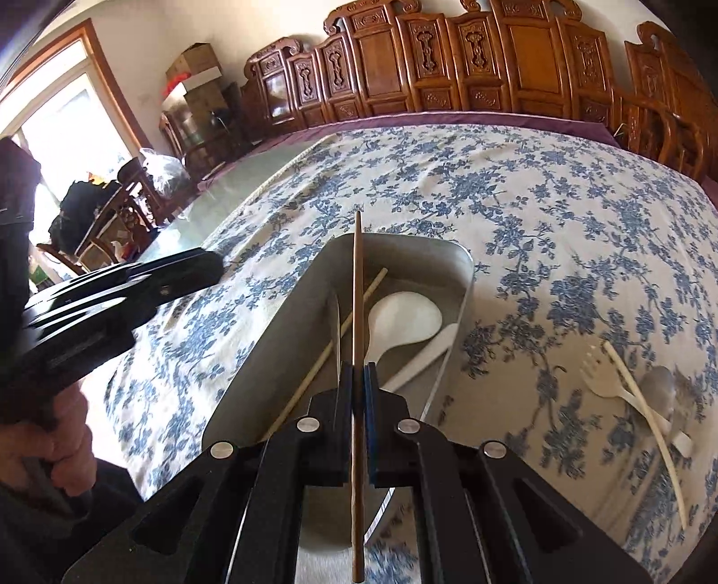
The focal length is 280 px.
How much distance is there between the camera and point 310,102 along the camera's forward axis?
48.80 inches

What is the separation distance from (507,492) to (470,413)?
0.391 ft

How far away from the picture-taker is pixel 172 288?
0.11 meters

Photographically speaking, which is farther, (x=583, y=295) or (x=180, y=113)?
(x=180, y=113)

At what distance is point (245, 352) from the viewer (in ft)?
0.83

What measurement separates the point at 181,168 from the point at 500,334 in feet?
6.42

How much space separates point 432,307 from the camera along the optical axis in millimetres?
198

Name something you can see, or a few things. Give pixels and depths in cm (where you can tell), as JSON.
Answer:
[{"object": "metal tray", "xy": [287, 315], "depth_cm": 19.9}, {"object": "brown chopstick", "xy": [357, 288]}, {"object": "fork", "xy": [601, 382]}, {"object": "white ladle", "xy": [404, 319], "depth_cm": 18.7}, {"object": "pale chopstick", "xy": [345, 327], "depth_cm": 22.8}]

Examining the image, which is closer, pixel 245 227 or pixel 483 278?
pixel 483 278

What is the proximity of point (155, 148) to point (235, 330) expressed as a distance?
211.3 centimetres

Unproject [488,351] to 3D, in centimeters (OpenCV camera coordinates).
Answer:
(9.4, 3.4, 18.2)

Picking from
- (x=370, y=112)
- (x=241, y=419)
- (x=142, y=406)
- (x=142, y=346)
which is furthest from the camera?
(x=370, y=112)

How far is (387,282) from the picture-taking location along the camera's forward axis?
246 millimetres

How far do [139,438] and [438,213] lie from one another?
0.44 meters

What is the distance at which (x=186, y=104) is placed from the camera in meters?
1.19

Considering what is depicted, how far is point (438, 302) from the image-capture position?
8.52 inches

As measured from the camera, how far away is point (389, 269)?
0.24 m

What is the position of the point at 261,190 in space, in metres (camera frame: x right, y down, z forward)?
(-0.199, -0.234, 0.517)
